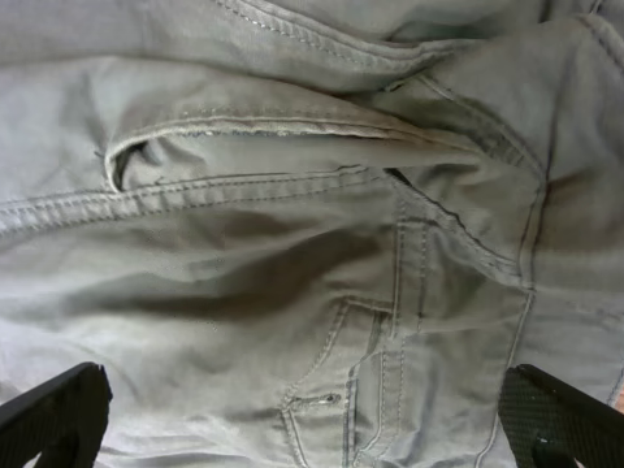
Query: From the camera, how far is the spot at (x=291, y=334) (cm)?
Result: 19 cm
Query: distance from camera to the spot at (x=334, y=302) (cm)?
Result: 18 cm
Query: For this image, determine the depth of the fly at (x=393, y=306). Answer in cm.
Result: 18 cm
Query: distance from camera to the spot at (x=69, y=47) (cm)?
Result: 17 cm
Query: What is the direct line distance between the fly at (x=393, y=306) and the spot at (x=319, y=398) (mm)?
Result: 59 mm
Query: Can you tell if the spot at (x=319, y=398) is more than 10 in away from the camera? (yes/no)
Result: No
